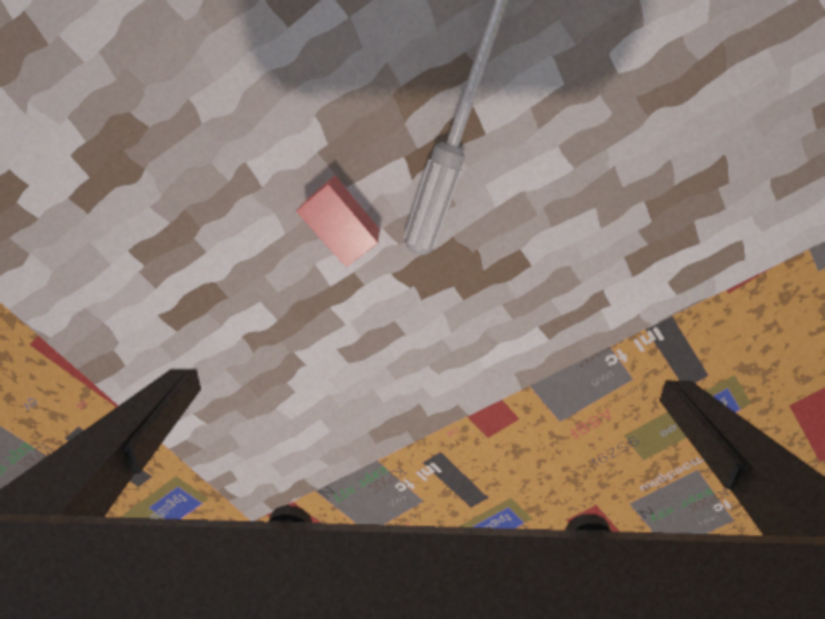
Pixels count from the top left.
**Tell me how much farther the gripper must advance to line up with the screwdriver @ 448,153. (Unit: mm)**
152 millimetres or so.

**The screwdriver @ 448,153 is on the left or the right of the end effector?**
Should be right.

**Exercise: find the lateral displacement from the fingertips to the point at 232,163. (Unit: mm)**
I'd say 104 millimetres to the left.

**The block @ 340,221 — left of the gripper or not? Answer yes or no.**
yes

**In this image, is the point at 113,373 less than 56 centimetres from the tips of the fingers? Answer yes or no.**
yes

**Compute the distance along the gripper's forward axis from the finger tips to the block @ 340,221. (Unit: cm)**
About 14.2 centimetres.

